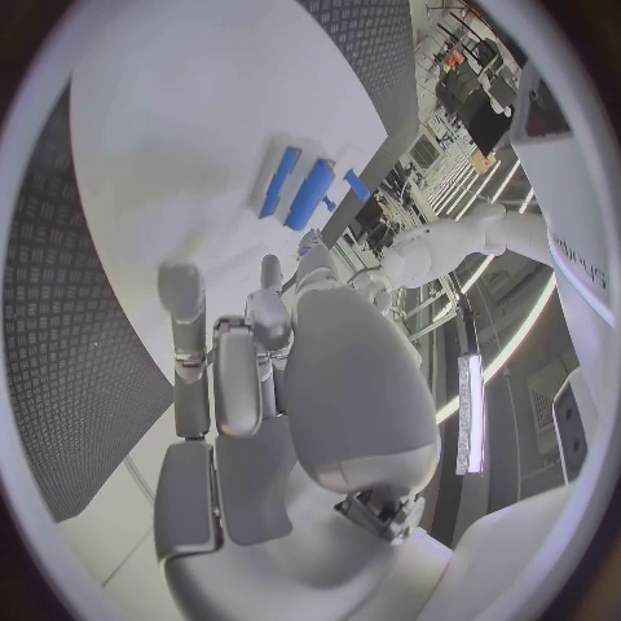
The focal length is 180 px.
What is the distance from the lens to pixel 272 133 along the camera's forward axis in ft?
0.299

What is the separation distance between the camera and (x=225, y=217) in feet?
0.390

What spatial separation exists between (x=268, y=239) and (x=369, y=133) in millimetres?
193

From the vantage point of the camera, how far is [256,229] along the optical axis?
169 millimetres

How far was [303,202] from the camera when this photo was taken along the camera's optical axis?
15.2cm

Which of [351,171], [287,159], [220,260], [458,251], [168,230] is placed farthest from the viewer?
[458,251]

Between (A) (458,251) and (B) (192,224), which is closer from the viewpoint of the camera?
(B) (192,224)

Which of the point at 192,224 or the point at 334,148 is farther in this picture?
the point at 334,148

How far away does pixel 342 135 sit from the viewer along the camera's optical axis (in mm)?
149

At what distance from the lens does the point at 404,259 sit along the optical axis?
32.9 centimetres

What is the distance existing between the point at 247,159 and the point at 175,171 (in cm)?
4.8

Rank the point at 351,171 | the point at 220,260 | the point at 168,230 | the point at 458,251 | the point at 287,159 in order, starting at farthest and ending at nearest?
the point at 458,251, the point at 351,171, the point at 220,260, the point at 287,159, the point at 168,230

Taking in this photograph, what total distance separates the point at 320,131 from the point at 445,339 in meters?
2.746

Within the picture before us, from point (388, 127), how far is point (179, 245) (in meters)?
0.345

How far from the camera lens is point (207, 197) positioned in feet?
0.296

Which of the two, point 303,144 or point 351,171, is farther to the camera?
point 351,171

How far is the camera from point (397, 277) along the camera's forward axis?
0.338 meters

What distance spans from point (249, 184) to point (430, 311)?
2.803 m

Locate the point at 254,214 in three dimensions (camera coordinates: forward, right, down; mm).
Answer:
(144, -44, -68)

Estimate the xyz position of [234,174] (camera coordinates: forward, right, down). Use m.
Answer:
(0.095, -0.045, -0.070)

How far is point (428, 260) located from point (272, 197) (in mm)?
357

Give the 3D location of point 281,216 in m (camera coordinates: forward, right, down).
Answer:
(0.164, -0.022, -0.074)

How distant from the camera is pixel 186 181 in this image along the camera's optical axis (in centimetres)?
7.1
